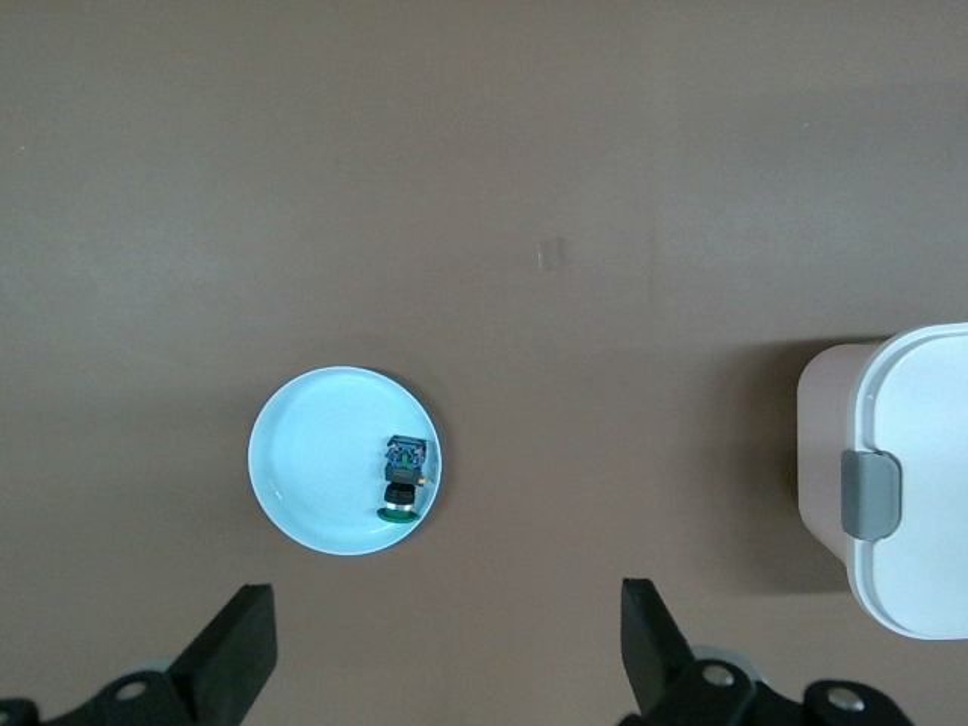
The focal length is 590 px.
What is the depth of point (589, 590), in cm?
58.7
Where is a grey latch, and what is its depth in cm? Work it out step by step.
Pixel: (868, 475)
Endpoints: (871, 452), (871, 540)
Span in pixels = 540 - 452 = 88 px
Physical span ≈ 6.4 cm
Distance from the camera = focal length · physical span / span in pixels = 590 · 6.4 / 88 = 42.9 cm
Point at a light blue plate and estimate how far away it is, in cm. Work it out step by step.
Pixel: (324, 430)
Endpoints: (248, 460), (440, 460)
Span in pixels = 440 - 248 = 192 px
Physical span ≈ 18.5 cm
Distance from the camera = focal length · physical span / span in pixels = 590 · 18.5 / 192 = 56.8 cm
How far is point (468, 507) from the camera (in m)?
0.58
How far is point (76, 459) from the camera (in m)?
0.58
